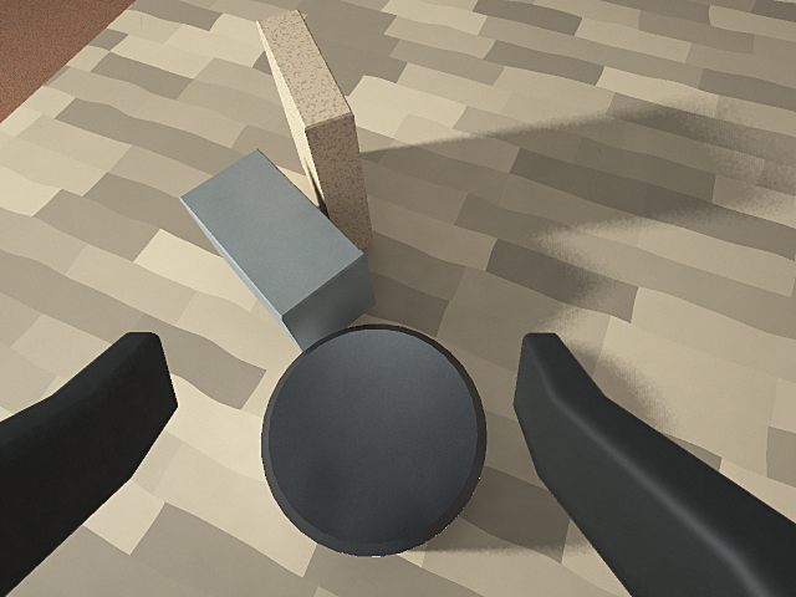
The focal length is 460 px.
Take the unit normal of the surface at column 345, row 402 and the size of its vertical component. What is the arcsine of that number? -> 90 deg
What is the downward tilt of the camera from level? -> 64 deg
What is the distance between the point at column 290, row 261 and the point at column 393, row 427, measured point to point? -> 7.7 centimeters
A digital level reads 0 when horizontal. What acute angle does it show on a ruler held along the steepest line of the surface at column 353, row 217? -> 90 deg
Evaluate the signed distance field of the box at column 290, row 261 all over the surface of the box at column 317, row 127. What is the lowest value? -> 0.4 centimeters
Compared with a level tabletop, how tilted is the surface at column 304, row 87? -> 0 deg
